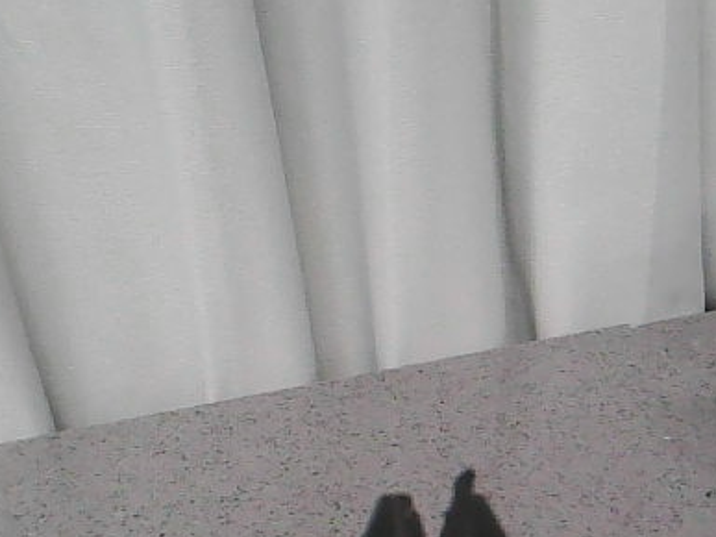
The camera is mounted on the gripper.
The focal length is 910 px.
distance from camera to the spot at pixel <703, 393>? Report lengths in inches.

About 21.4 in.

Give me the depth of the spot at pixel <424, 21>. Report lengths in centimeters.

About 50.3 cm.

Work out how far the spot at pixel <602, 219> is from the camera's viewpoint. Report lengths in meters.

About 0.583 m.

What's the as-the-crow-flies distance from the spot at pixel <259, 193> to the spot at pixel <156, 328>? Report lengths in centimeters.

About 11.3 cm.

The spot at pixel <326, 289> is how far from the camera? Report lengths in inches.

About 23.1 in.

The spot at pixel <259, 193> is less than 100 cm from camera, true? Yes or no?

Yes.

